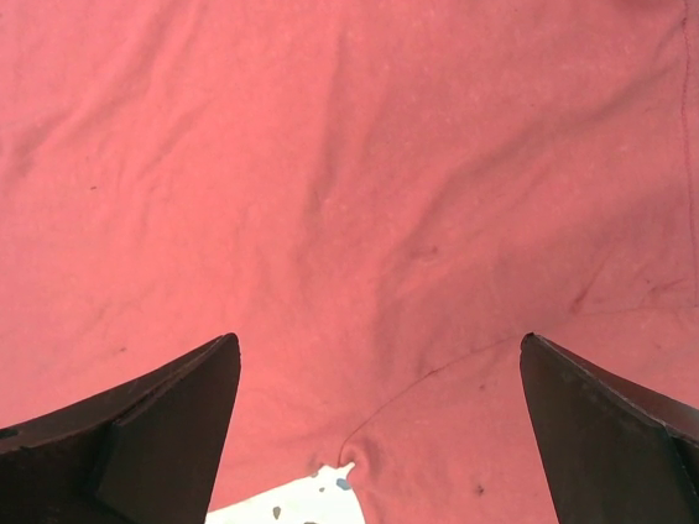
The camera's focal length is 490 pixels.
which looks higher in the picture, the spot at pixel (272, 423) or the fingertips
The fingertips
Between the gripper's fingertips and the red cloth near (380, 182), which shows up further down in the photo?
The gripper's fingertips
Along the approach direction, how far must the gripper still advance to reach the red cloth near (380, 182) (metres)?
Roughly 0.134 metres
